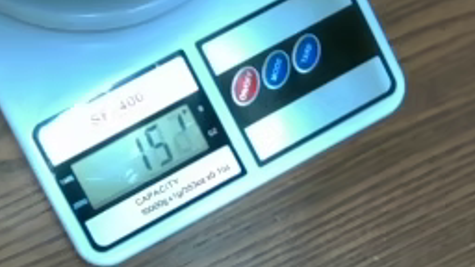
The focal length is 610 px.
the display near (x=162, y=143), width I'd estimate 2.0cm.
